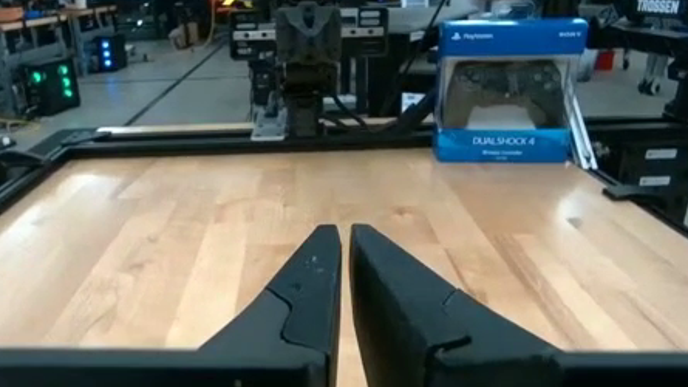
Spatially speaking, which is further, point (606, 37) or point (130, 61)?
point (130, 61)

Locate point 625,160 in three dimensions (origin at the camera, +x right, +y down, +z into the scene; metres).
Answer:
(0.421, -0.051, 0.793)

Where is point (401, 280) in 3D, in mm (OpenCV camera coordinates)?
(9, 13, 80)

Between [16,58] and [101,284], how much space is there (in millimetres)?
4734

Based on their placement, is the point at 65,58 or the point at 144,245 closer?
the point at 144,245

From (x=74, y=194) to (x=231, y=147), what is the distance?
0.229 meters

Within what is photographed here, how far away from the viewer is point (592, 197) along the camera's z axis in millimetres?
596

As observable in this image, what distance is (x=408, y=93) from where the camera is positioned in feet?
3.559

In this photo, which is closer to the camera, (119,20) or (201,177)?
(201,177)

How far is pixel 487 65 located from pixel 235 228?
389 mm

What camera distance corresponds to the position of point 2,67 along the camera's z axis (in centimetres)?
400.9

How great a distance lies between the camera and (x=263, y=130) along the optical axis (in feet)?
2.551

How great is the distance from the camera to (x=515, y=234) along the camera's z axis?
512mm

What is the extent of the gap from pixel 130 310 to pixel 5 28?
4727 millimetres

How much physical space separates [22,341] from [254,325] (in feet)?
1.243

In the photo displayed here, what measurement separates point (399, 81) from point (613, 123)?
1.304 feet

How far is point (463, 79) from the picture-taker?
0.675 metres

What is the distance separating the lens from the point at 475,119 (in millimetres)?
697

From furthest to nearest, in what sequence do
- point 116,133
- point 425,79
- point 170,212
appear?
point 425,79 → point 116,133 → point 170,212

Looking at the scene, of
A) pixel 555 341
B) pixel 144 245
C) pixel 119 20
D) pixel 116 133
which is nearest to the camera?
pixel 555 341

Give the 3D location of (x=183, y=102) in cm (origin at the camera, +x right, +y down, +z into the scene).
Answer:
(-146.0, -81.9, 438.9)

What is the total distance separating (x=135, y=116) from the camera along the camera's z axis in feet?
13.585

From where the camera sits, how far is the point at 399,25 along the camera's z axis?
1.109 metres
